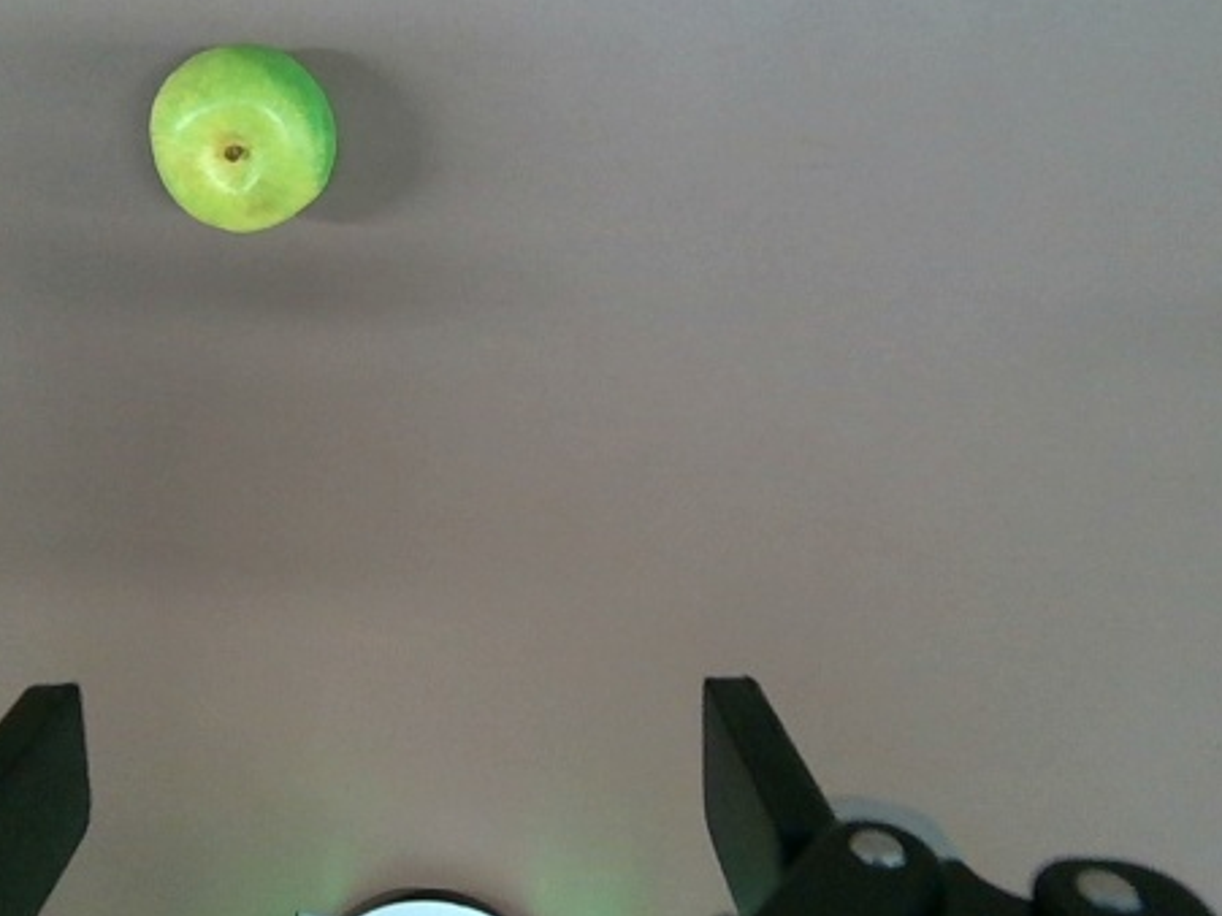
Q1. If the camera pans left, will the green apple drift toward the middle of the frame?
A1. yes

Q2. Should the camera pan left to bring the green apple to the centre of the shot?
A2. yes

